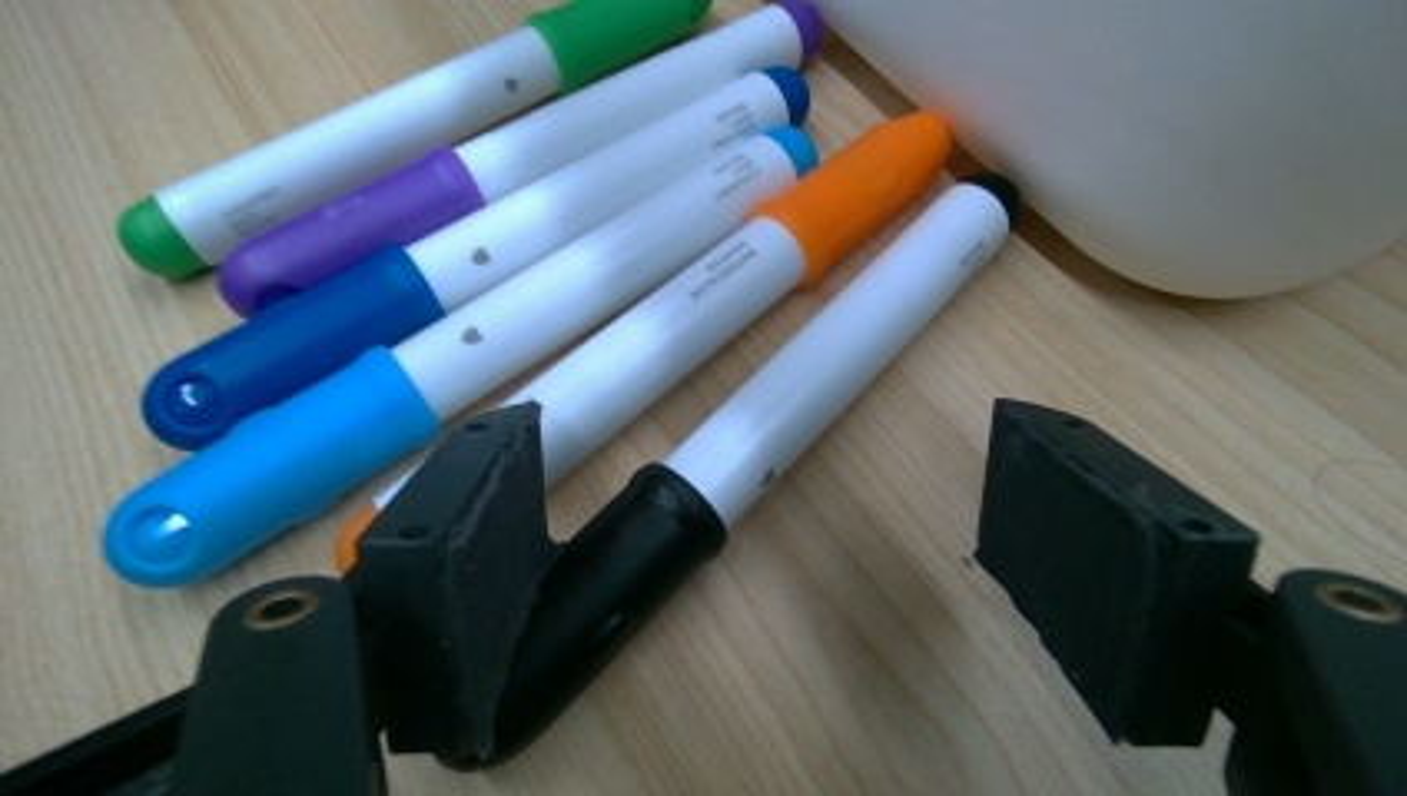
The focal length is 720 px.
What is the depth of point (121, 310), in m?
0.135
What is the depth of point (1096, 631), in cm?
7.2
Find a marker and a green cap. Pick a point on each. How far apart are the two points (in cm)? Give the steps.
Marker: at (383, 300), depth: about 12.0 cm
Green cap: at (157, 250), depth: about 12.9 cm
Offset across the image: about 4.6 cm
Depth offset = 12.9 - 12.0 = 0.9 cm
Distance = sqrt(offset across the image^2 + depth offset^2) = sqrt(4.6^2 + 0.9^2) = 4.7 cm
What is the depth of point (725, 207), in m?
0.132
